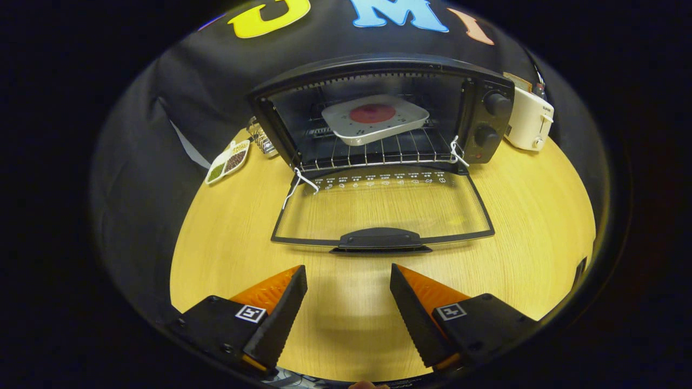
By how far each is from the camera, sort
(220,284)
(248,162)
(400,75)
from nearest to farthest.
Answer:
1. (400,75)
2. (220,284)
3. (248,162)

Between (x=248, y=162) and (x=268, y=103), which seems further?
(x=248, y=162)

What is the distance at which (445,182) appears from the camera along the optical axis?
235 millimetres

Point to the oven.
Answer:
(378, 108)

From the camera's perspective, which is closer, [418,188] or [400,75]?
[400,75]

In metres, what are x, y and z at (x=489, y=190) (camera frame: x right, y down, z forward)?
(0.220, -0.010, 0.211)

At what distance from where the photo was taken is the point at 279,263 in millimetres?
207

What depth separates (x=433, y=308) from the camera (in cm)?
6.9

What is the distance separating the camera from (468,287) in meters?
0.14

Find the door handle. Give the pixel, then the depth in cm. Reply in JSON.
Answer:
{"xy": [380, 238], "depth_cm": 17.7}

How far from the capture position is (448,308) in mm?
60

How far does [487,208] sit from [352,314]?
0.24 meters

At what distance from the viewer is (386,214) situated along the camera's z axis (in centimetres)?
22.3

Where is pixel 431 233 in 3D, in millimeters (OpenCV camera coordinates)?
(99, 51, 193)

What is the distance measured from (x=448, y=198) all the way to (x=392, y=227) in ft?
0.32

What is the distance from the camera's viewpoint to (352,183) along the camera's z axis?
0.873 ft

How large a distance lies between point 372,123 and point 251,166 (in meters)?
0.31

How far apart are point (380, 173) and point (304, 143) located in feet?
0.46

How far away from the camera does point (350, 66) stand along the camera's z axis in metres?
0.13
